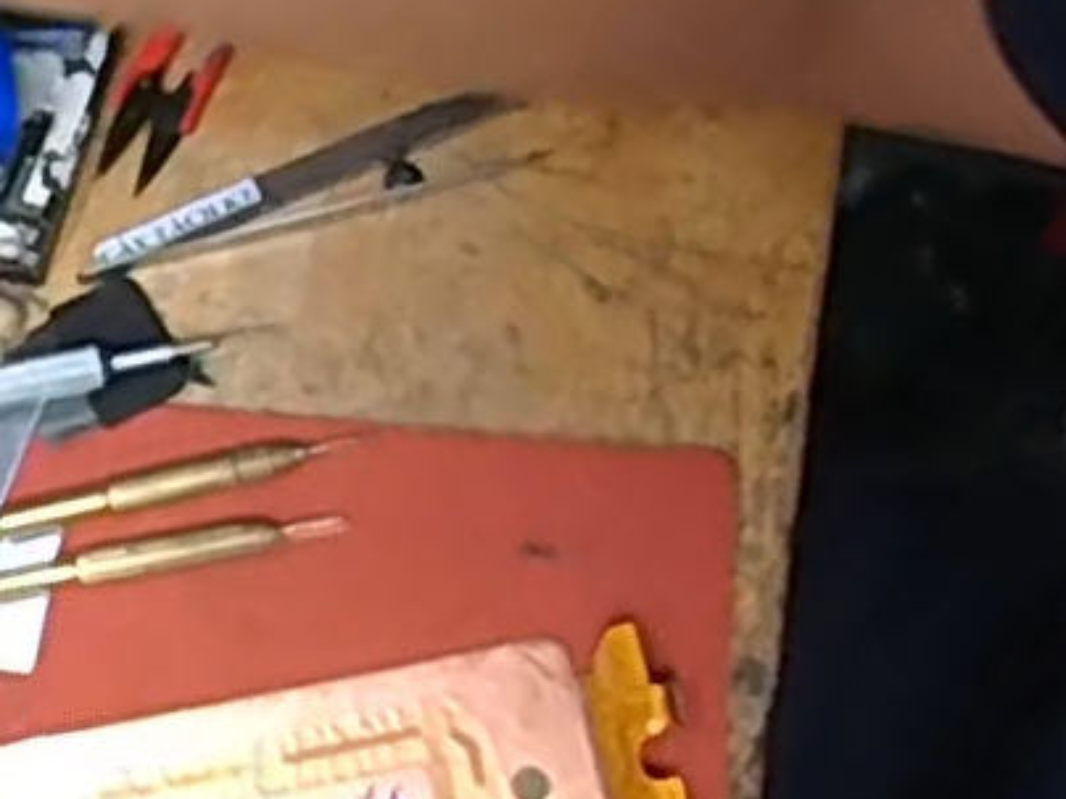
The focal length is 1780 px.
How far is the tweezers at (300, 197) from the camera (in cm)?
50.6
